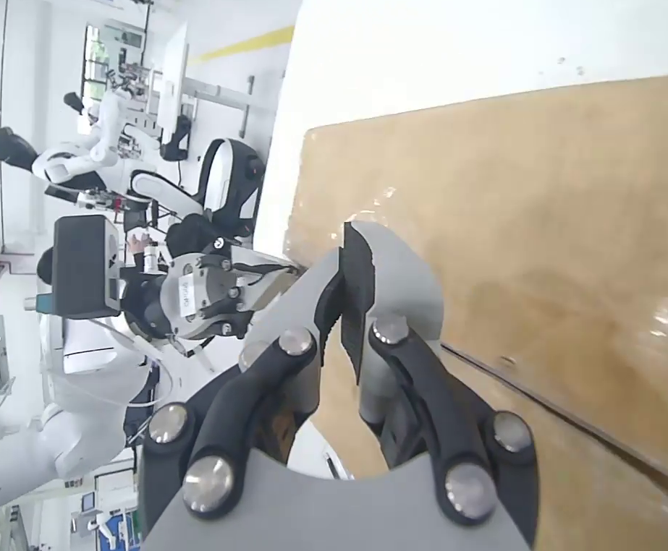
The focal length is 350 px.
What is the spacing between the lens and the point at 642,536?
4.03 inches

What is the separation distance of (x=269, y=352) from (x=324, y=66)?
0.636m

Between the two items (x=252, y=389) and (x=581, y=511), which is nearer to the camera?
(x=252, y=389)

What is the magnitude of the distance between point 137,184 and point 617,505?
2.371 meters

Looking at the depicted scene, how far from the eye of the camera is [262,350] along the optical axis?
8.4 cm

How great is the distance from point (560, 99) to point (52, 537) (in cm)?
662.5

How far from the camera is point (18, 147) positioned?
173.3 centimetres

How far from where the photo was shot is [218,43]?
130.38 inches

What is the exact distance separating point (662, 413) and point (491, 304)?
0.066 metres

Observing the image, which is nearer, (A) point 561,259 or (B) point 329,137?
(A) point 561,259

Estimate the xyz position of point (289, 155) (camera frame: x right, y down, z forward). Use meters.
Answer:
(-0.097, -0.247, 0.710)

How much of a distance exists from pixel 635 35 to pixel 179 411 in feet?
1.144

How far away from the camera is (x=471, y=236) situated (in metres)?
0.155

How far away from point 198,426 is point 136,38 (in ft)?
24.429

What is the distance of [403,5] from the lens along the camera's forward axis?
41.5 centimetres

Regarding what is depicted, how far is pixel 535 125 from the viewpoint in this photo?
0.415ft

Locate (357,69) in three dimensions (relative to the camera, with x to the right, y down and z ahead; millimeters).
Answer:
(33, -317, 506)

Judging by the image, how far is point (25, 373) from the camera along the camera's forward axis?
5.192m

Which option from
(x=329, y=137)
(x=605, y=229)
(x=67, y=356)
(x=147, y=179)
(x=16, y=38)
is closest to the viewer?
(x=605, y=229)

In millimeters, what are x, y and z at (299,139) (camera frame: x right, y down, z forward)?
(-74, -270, 674)

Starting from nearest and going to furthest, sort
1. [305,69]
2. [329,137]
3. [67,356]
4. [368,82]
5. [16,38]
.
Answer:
[329,137] → [67,356] → [368,82] → [305,69] → [16,38]

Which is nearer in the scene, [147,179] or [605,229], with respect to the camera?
[605,229]

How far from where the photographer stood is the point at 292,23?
2.013 meters
